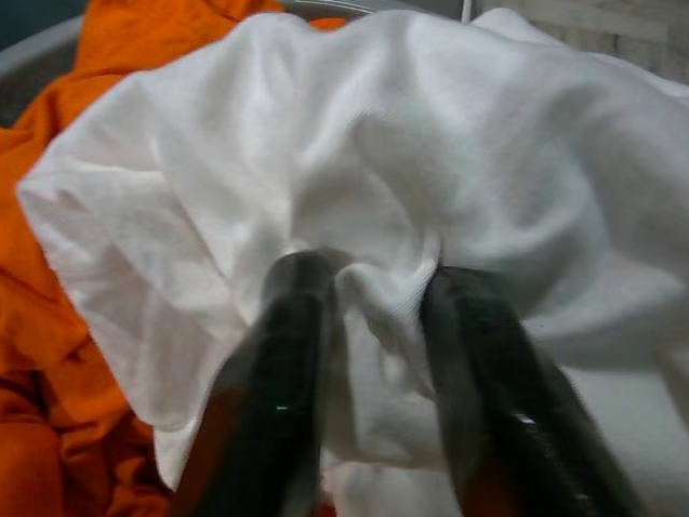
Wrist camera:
Question: What's the distance to the surface at <580, 316> from the camera position? A rough figure will do.
Answer: Estimated at 0.09 m.

Question: How far do you reckon the surface at <543, 251> is from the surface at <512, 119>? A rough figure will do.
Answer: My estimate is 0.03 m.

Question: camera to the surface at <623, 177> distance pls
A rough figure will do.
Answer: About 0.08 m from the camera.

Question: What depth does the camera see the surface at <347, 399> at? A rough figure will do.
Answer: About 0.10 m from the camera.

Question: Along the viewing direction, how far away is the surface at <34, 473>? A rough figure will do.
Answer: I'd say 0.14 m.

Question: Quick one: depth of the surface at <512, 119>? A rough figure will do.
Answer: Approximately 0.08 m.

Question: Measure the straight-line distance from the surface at <580, 316> to the surface at <347, 399>. A rough figure will do.
Answer: Straight line: 0.05 m.

Question: What's the as-the-crow-flies distance from the surface at <623, 177> to the surface at <34, 473>? A rough figure will do.
Answer: Looks like 0.19 m.

